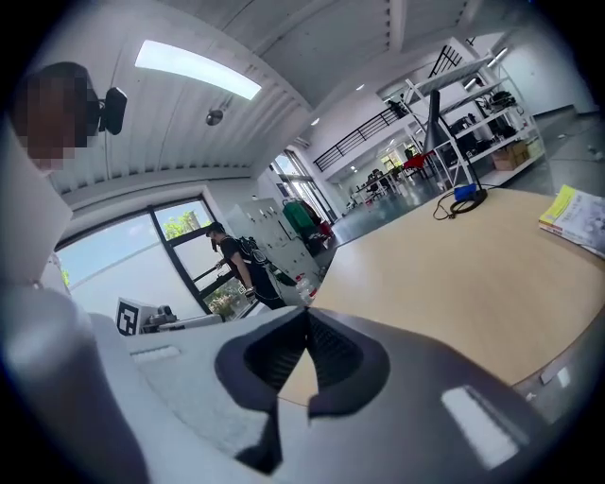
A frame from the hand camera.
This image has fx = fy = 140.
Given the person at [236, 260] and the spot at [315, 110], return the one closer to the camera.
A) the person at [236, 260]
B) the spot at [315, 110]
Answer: A) the person at [236, 260]
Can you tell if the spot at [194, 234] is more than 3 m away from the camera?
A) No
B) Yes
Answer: A) No
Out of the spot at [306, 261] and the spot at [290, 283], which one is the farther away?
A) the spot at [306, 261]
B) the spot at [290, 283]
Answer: A) the spot at [306, 261]
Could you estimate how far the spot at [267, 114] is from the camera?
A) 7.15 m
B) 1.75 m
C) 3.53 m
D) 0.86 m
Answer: B) 1.75 m
